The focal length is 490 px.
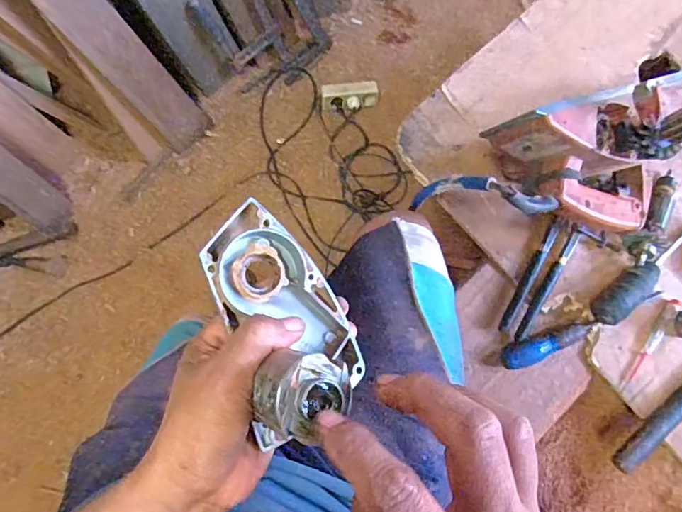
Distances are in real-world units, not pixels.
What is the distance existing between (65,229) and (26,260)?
0.392 ft

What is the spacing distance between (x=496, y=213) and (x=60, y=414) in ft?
3.78

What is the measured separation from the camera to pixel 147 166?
126.7cm

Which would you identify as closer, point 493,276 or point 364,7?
point 493,276

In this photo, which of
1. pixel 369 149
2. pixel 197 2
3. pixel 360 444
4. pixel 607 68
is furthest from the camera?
pixel 369 149

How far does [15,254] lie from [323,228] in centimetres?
78.6

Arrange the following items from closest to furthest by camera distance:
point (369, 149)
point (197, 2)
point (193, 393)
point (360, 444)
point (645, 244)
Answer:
point (360, 444) < point (193, 393) < point (645, 244) < point (197, 2) < point (369, 149)

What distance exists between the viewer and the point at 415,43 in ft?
4.58

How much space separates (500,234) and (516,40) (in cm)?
26.2

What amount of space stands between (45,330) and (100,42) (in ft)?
2.35

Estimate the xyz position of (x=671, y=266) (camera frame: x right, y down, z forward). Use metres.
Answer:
(0.427, 0.013, 0.633)

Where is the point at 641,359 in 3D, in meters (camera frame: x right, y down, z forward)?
(0.367, 0.127, 0.599)

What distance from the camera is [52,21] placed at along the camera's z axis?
1041 millimetres

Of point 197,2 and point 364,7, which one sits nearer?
point 197,2

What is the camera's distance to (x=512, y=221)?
23.95 inches

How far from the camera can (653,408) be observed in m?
0.60

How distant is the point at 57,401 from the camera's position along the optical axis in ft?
3.98

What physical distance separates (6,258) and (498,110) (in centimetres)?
124.6

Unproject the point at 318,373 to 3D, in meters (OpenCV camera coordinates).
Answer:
(-0.011, 0.058, 0.241)

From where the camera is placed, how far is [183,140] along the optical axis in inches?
50.83

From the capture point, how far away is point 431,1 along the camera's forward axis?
143.5cm

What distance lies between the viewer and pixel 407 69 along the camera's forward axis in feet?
4.56

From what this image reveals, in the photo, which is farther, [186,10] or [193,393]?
[186,10]
